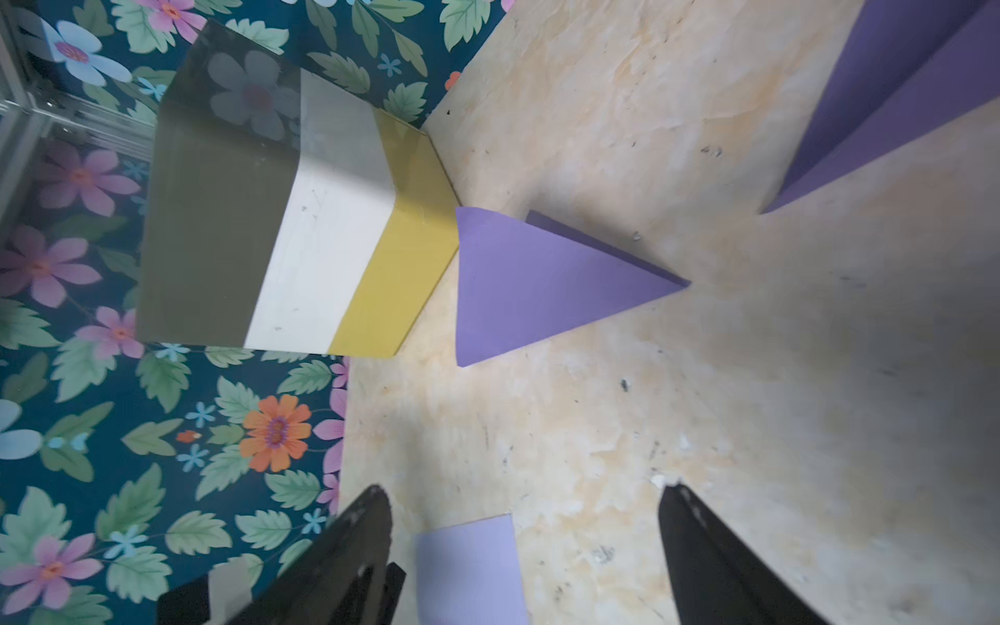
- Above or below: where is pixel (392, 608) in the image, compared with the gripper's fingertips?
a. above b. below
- b. below
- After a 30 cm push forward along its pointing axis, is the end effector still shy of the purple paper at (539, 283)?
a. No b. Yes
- a. No
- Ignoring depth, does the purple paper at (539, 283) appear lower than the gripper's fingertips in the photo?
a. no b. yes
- a. no
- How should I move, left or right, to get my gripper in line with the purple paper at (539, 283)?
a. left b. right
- b. right
